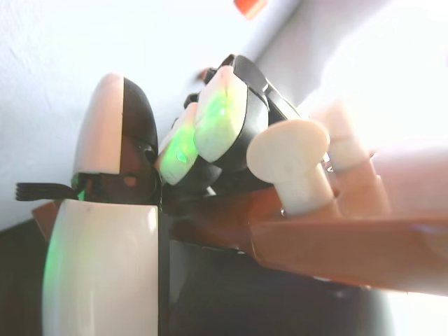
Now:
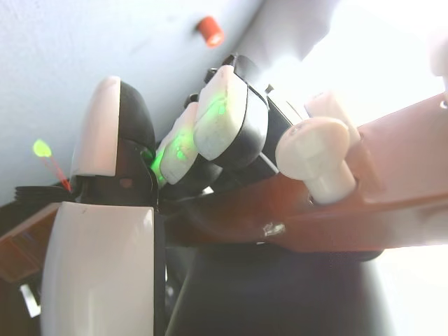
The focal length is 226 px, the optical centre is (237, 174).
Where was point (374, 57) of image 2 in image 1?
[364, 107]
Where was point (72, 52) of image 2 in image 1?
[80, 97]
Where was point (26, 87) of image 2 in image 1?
[30, 128]
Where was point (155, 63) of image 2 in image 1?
[158, 105]
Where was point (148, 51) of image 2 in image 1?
[152, 95]
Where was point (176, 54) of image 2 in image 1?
[178, 97]
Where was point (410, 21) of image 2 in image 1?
[397, 77]
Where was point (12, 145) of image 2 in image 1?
[8, 181]
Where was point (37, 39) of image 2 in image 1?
[47, 87]
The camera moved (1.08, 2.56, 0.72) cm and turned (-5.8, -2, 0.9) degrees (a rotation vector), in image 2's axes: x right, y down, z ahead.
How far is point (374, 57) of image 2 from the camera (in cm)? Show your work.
Same point in image 1: (364, 107)
Lens distortion: small
Without the rotation = (364, 107) rotated by (5.8, 2, -0.9) degrees = (378, 77)
Disparity in y = 77 − 57 = 20 px
Pixels from centre = 77 − 174 = -97 px
Depth = (focal length × move down − pixels from centre × move ahead) / disparity = (226 × 2.56 − (-97) × 0.72) / 20 = (578.56 − (-69.84)) / 20 = 648.4 / 20 = 32.4 cm
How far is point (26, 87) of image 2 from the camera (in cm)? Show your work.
Same point in image 1: (30, 128)
Lens distortion: too large to triangulate
Depth ≈ 26.8 cm
